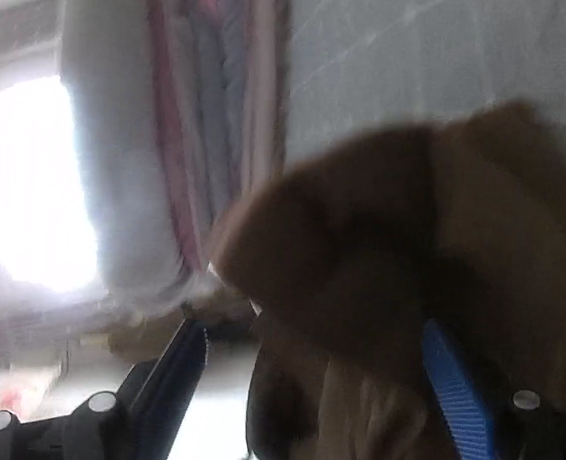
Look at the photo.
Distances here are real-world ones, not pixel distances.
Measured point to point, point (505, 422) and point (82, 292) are 2800 millimeters apart.
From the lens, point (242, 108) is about 603 millimeters away.
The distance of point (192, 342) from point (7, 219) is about 2958 millimeters.
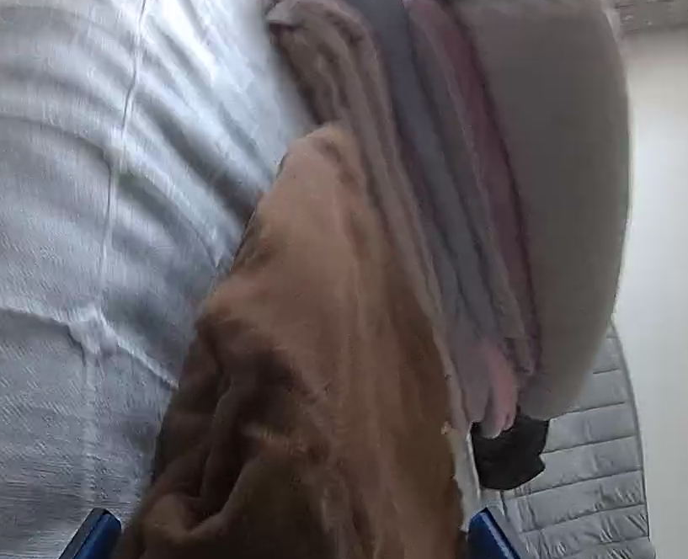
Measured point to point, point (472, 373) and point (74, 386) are 884 millimeters apart.
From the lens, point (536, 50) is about 637 millimeters away.
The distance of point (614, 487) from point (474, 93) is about 1700 millimeters.
